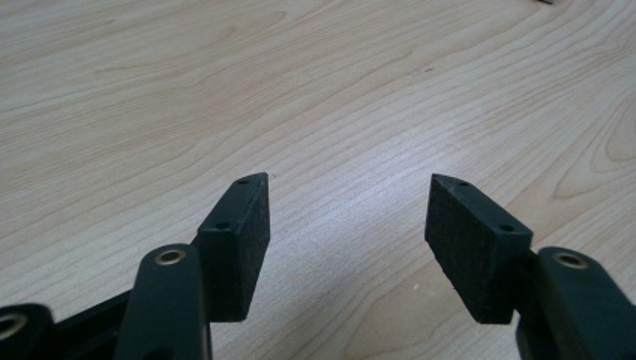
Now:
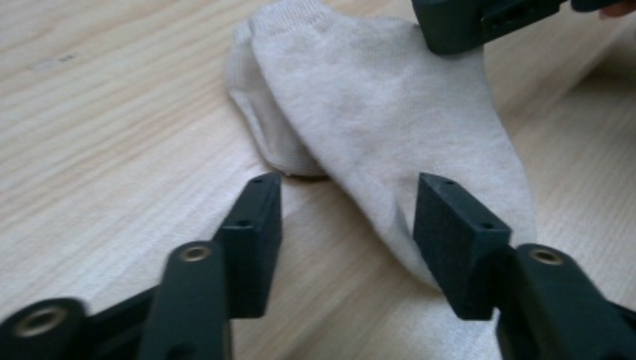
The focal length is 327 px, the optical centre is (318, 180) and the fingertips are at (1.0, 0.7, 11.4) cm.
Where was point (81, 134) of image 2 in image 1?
[457, 114]
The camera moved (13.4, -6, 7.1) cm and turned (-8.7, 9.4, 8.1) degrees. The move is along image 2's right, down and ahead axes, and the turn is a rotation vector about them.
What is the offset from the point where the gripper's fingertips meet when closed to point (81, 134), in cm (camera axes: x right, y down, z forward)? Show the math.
Same point in image 1: (457, 114)
Lens distortion: small
Without the rotation = (457, 114) rotated by (8.7, -9.4, -8.1) degrees = (388, 50)
Disparity in x = 388 − 81 = 307 px
Pixels from centre = 388 − 318 = 70 px
Depth = (focal length × move right − pixels from centre × move ahead) / disparity = (327 × 13.4 − 70 × 7.1) / 307 = (4381.8 − 497) / 307 = 3884.8 / 307 = 12.7 cm
Right of the camera = (x − centre x) × depth / focal length = (81 − 318) × 12.7 / 327 = -9.2 cm
Down from the camera = (y − centre y) × depth / focal length = (134 − 180) × 12.7 / 327 = -1.8 cm
Offset = (right, down, depth) − fingertips = (-9.2, -1.8, 12.7) − (1.0, 0.7, 11.4) = (-10.2, -2.5, 1.3) cm
Between the fingers? no
